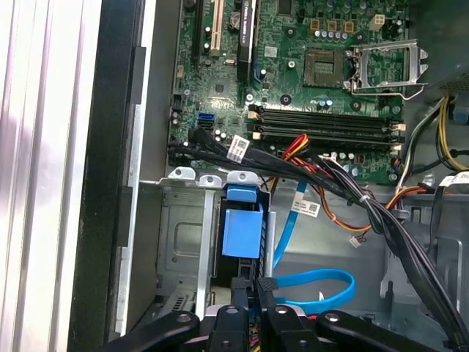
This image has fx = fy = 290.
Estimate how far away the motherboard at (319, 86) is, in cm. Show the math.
Actual size ≈ 23.8 cm
Endpoints: (175, 76), (401, 92)
Apparent size = √((401 − 175)² + (92 − 76)²) = 227 px
Depth = focal length × actual size ÷ apparent size = 290 × 23.8 ÷ 227 = 30.4 cm
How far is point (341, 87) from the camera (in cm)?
30.9
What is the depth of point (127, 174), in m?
0.153
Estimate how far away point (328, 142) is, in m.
0.287
